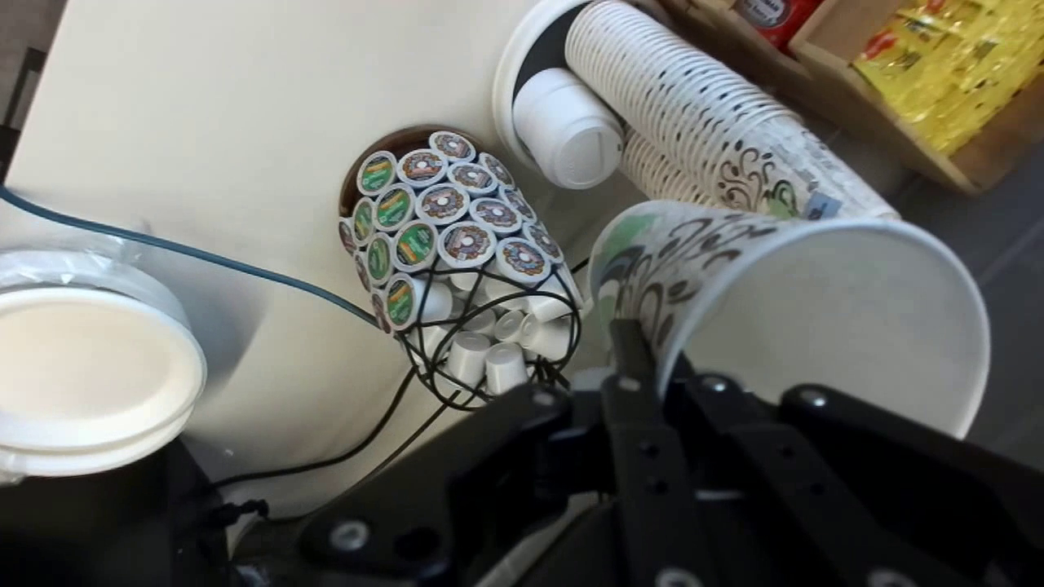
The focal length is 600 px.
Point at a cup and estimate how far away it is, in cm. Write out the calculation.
Pixel: (807, 302)
Edge pixels: (589, 284), (990, 337)
Size in the image = √((990 − 589)² + (337 − 284)²) = 404 px
Physical size ≈ 11.2 cm
Distance = focal length × physical size / size in the image = 600 × 11.2 / 404 = 16.6 cm
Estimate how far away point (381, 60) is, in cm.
58.7
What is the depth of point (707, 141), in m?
0.474
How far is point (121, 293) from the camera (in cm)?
56.5
